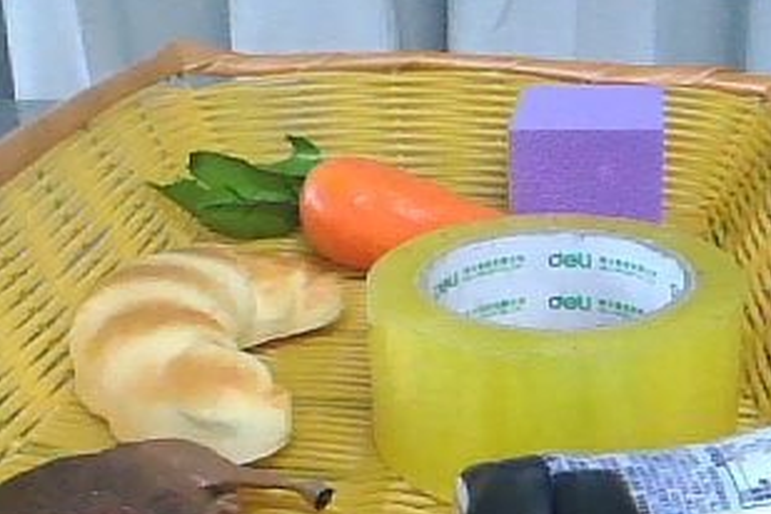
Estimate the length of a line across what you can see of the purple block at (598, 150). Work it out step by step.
True span ≈ 5.8 cm
Edge pixels: (513, 147), (666, 154)
Span in the image = √((666 - 513)² + (154 - 147)²) = 153 px
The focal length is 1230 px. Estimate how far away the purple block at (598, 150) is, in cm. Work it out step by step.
Distance from the camera = focal length · true span / span in the image = 1230 · 5.8 / 153 = 46.6 cm
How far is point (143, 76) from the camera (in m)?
0.51
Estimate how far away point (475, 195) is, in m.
0.55
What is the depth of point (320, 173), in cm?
47.4
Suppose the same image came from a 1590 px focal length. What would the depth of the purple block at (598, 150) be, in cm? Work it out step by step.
Distance from the camera = focal length · true span / span in the image = 1590 · 5.8 / 153 = 60.3 cm
